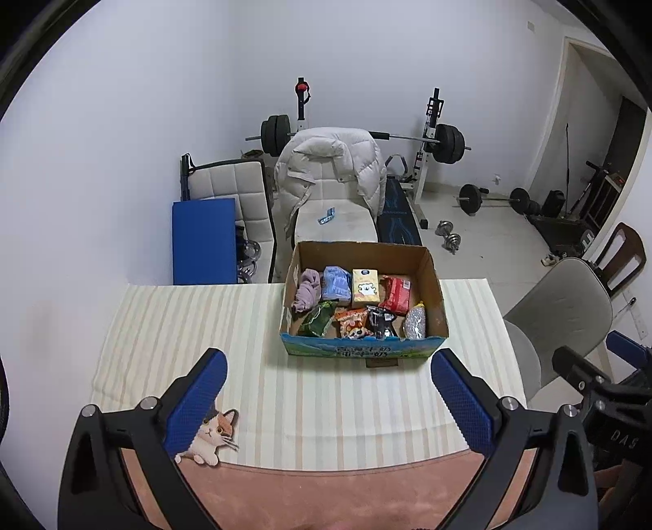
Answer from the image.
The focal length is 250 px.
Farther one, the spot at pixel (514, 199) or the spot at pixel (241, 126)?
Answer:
The spot at pixel (514, 199)
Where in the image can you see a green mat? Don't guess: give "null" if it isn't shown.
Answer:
null
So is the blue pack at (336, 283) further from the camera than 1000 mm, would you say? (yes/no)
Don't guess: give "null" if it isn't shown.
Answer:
No
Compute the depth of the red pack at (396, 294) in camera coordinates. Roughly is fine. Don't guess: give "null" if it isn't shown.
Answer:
567 mm
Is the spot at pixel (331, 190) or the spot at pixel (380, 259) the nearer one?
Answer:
The spot at pixel (380, 259)
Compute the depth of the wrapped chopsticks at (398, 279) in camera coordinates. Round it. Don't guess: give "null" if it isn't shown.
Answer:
null
